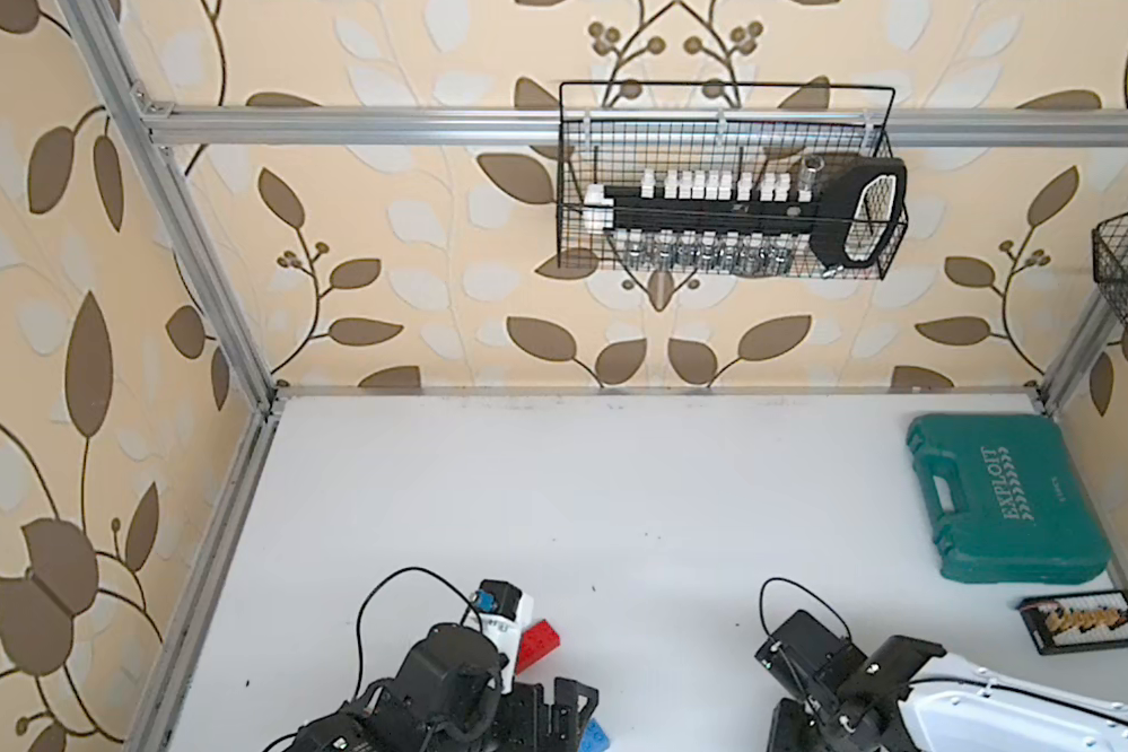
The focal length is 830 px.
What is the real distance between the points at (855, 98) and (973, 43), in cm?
12.6
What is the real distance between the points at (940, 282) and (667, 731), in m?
0.689
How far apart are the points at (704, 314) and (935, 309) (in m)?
0.316
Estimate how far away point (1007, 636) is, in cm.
97.7
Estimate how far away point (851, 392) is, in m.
1.255
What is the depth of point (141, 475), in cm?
99.5
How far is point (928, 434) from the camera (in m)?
1.118
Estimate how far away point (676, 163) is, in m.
0.954
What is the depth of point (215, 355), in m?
1.161
